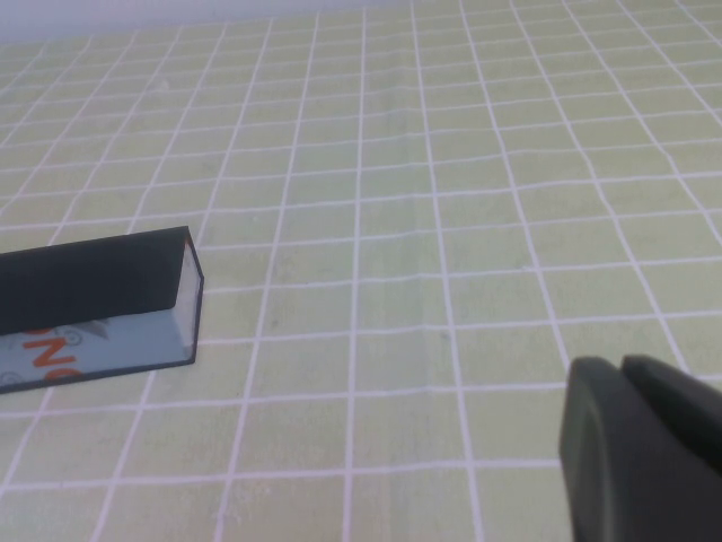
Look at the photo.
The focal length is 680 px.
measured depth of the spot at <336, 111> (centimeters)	54.4
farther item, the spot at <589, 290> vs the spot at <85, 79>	spot at <85, 79>
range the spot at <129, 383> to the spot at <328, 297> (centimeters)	10.9
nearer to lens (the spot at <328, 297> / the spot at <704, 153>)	spot at <328, 297>
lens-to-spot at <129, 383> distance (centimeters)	33.7
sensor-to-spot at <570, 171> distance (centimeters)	43.7
